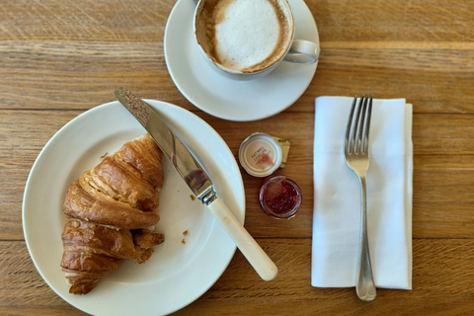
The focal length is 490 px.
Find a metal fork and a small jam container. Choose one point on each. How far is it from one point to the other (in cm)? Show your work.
Metal fork: pixel (359, 168), depth ~ 47.8 cm
Small jam container: pixel (280, 197), depth ~ 48.0 cm
Offset in the image plane ~ 8.3 cm
Depth offset = 48.0 - 47.8 = 0.2 cm
Straight-line distance = sqrt(offset in the image plane**2 + depth offset**2) = sqrt(8.3**2 + 0.2**2) = 8.3 cm
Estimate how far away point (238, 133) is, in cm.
48.9
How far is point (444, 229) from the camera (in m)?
0.50
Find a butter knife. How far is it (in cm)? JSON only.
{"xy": [197, 180], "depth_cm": 44.7}
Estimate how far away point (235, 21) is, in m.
0.44
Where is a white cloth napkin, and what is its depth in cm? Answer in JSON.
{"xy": [349, 196], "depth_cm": 48.2}
